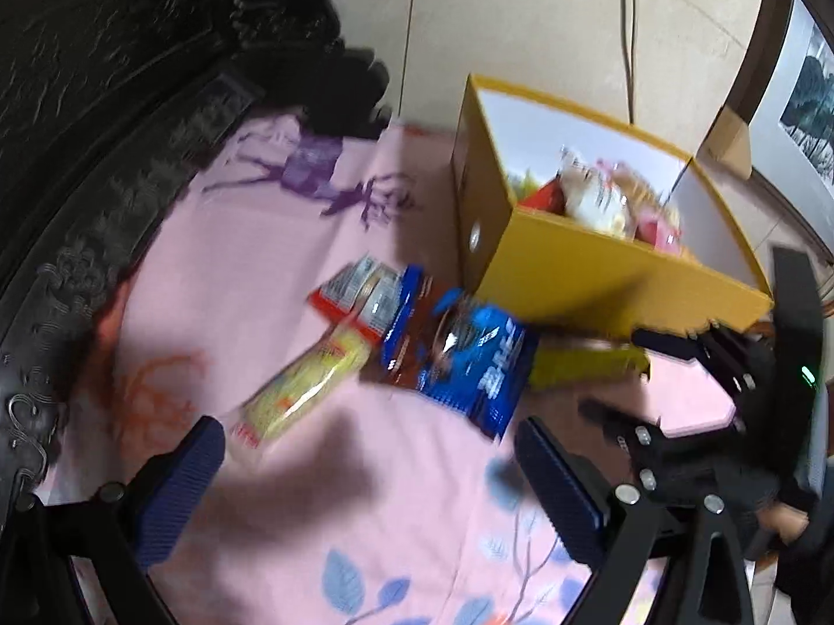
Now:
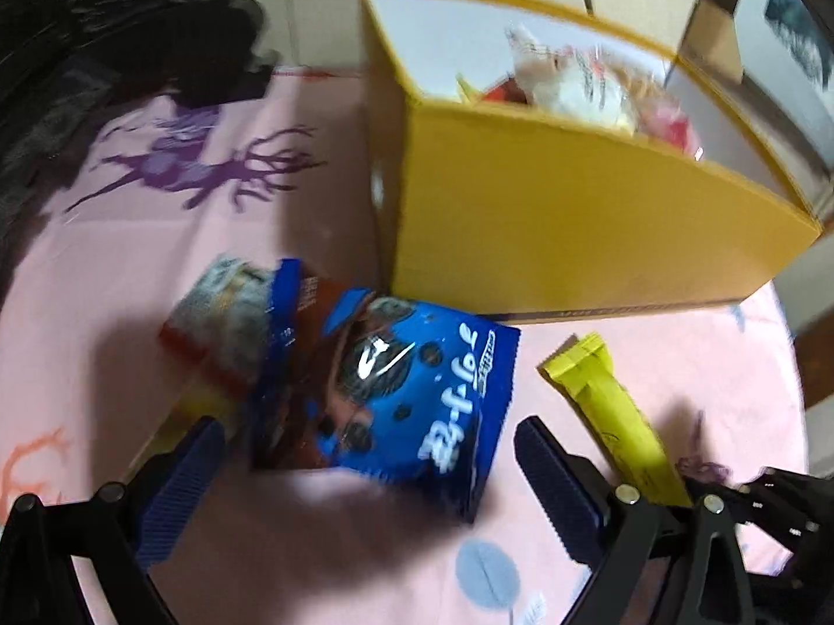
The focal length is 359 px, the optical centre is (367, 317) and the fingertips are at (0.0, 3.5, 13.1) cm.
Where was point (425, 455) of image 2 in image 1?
[481, 387]
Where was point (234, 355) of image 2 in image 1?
[372, 316]
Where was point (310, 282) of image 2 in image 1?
[428, 281]
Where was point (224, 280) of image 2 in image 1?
[370, 271]
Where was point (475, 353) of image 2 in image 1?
[513, 339]
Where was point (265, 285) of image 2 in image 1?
[397, 279]
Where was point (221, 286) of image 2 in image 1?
[368, 274]
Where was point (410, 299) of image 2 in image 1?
[484, 299]
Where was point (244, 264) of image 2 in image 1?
[381, 263]
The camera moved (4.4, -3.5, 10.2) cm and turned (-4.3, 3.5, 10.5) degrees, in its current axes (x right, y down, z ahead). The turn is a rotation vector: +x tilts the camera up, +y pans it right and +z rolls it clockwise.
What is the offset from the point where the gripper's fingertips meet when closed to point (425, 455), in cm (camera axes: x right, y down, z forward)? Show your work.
Match in image 1: (481, 387)
Lens distortion: small
With the camera's turn undone = (481, 387) rotated by (4.3, -3.5, -10.5) degrees = (464, 339)
Parallax in y = 339 − 455 = -116 px
Pixels from centre = 339 − 317 = 22 px
Depth = (focal length × move down − pixels from centre × move ahead) / parallax = (359 × (-3.5) − 22 × 10.2) / (-116) = (-1256.5 − 224.4) / (-116) = -1480.9 / (-116) = 12.8 cm
Right of the camera ≈ 2.2 cm
Down from the camera ≈ 5.3 cm
From the fingertips = (right, down, depth) − fingertips = (2.2, 5.3, 12.8) − (0.0, 3.5, 13.1) = (2.2, 1.8, -0.3) cm
Between the fingers? maybe
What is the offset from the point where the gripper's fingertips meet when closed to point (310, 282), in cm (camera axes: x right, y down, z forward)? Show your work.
Match in image 1: (428, 281)
Lens distortion: small
With the camera's turn undone = (428, 281) rotated by (4.3, -3.5, -10.5) degrees = (396, 245)
Parallax in x = 396 − 310 = 86 px
Pixels from centre = 396 − 367 = 29 px
Depth = (focal length × move right − pixels from centre × move ahead) / parallax = (359 × 4.4 − 29 × 10.2) / 86 = (1579.6 − 295.8) / 86 = 1283.8 / 86 = 14.9 cm
Right of the camera = (x − centre x) × depth / focal length = (310 − 367) × 14.9 / 359 = -2.4 cm
Down from the camera = (y − centre y) × depth / focal length = (282 − 317) × 14.9 / 359 = -1.5 cm
From the fingertips = (right, down, depth) − fingertips = (-2.4, -1.5, 14.9) − (0.0, 3.5, 13.1) = (-2.4, -5.0, 1.8) cm
Between the fingers? no
